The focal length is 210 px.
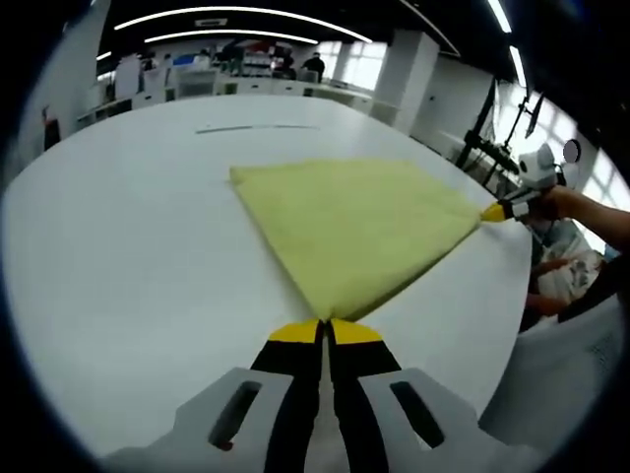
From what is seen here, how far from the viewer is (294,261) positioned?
15.4 centimetres

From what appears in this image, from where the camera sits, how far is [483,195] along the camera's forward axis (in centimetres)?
46.0

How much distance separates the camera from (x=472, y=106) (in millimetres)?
2944

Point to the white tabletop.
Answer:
(128,236)

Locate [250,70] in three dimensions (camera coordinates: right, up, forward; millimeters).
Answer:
(-1858, 4096, 3883)

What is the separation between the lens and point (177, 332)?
0.10 meters

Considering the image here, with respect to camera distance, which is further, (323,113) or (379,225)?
(323,113)

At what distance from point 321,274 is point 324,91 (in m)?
3.12

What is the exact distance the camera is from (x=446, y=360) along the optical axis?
0.12 m

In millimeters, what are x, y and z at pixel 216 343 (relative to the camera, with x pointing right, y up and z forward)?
(-64, -66, 99)

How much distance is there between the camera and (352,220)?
0.21 m

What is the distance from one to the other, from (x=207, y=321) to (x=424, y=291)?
172 millimetres

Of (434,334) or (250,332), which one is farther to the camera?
(434,334)

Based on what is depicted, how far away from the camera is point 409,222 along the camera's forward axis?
0.23m

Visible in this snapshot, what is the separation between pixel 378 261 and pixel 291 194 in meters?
0.11

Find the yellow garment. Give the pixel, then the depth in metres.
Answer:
(354, 222), 0.206 metres

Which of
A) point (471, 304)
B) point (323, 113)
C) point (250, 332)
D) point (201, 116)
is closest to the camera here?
point (250, 332)

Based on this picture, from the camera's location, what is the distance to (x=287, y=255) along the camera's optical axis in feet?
0.52

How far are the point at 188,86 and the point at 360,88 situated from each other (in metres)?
4.17
